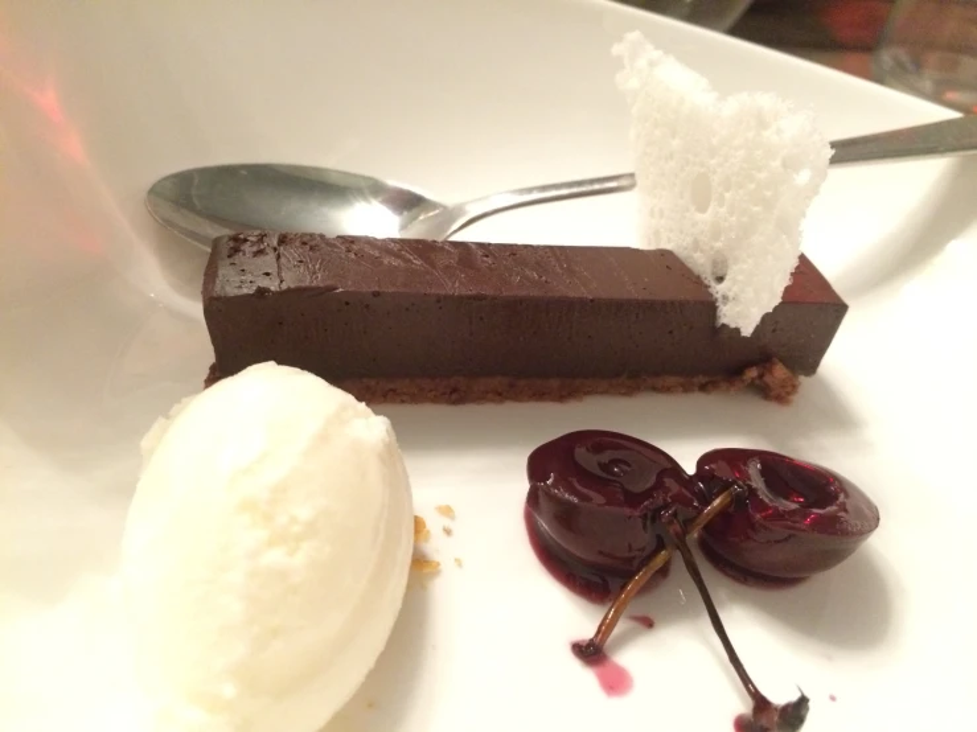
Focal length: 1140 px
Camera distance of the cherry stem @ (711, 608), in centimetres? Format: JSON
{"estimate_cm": 14.4}
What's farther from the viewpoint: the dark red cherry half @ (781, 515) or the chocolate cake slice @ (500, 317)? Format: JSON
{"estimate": "chocolate cake slice"}
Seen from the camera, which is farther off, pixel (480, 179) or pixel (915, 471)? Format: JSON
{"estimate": "pixel (480, 179)"}
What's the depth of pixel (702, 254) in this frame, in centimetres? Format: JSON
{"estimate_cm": 18.0}
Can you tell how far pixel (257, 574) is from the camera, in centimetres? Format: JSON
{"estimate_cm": 12.9}
